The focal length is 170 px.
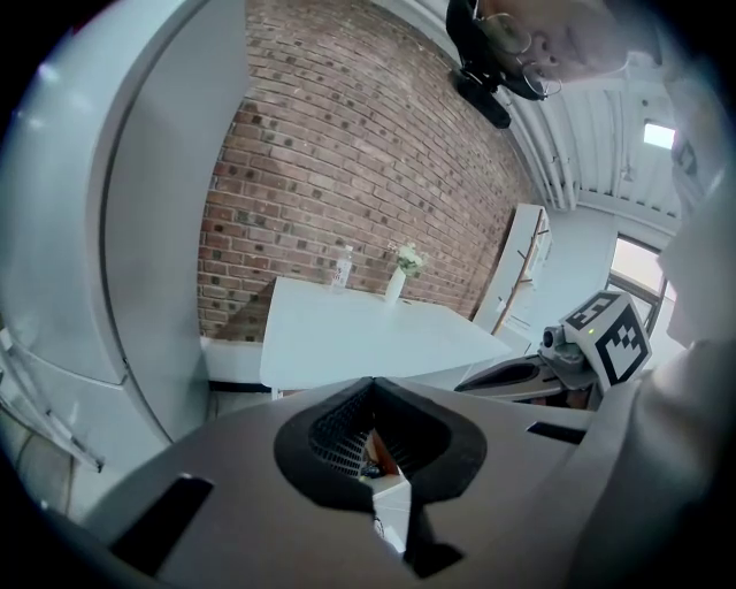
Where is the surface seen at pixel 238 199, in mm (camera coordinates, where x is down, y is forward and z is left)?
(-368, 542, 522)

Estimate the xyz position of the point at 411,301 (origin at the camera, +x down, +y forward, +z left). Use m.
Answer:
(0.061, 1.108, -0.259)

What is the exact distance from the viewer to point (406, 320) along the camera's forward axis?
2.525 feet

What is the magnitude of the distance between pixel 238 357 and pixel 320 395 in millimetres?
976

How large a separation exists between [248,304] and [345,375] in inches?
25.58

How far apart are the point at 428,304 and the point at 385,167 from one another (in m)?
0.90

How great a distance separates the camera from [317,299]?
0.66m

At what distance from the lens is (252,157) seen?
49.8cm

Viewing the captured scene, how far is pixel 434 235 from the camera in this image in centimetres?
104.5

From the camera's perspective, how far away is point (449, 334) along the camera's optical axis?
2.570 feet

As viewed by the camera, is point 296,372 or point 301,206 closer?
point 296,372

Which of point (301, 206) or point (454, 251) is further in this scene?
point (454, 251)

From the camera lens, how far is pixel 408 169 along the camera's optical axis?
80.1 centimetres

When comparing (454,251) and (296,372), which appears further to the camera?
(454,251)

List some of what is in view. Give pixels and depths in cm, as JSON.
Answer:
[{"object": "vase", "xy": [398, 284], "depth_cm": 86.8}, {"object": "bottle", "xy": [342, 266], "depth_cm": 72.9}, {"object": "brick wall", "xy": [345, 161], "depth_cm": 66.3}, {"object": "table", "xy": [368, 335], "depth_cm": 53.9}]

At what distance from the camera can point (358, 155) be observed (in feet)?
2.21

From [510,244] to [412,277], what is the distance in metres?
1.16

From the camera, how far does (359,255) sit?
2.885ft
